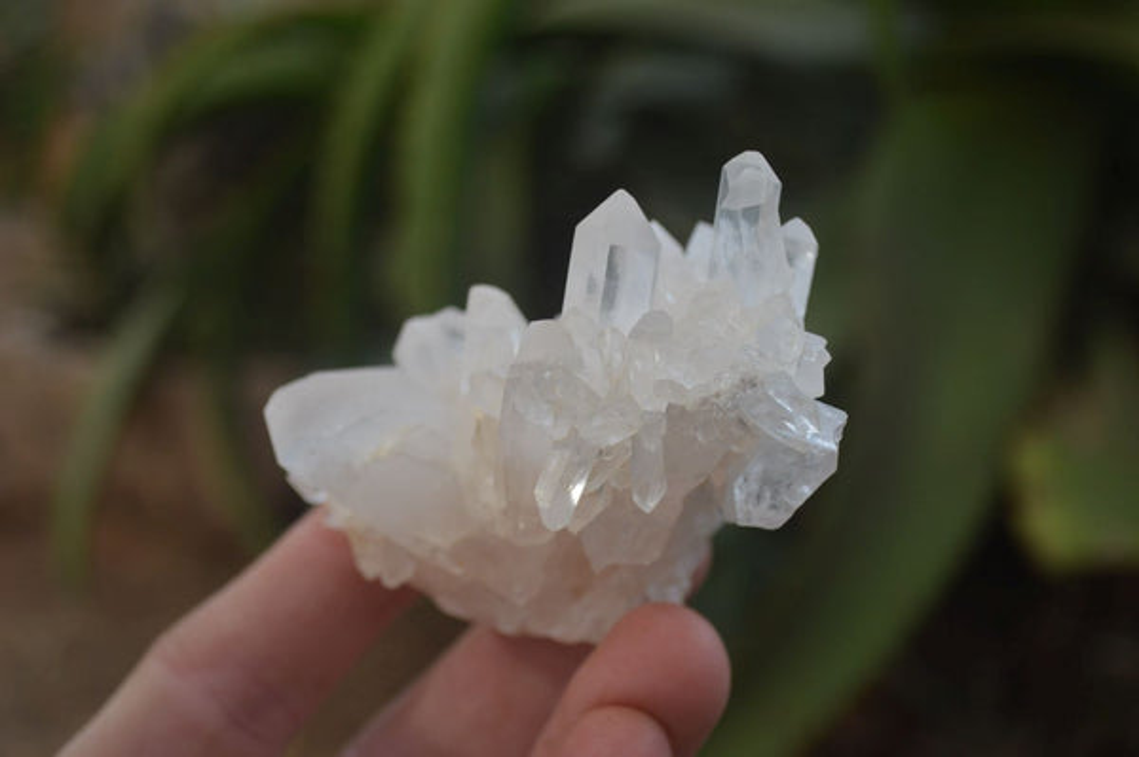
sensor-to-mineral specimen at pixel (579, 420) distance: 0.238 m
camera-to-green leaf at pixel (105, 425) distance: 0.458 m
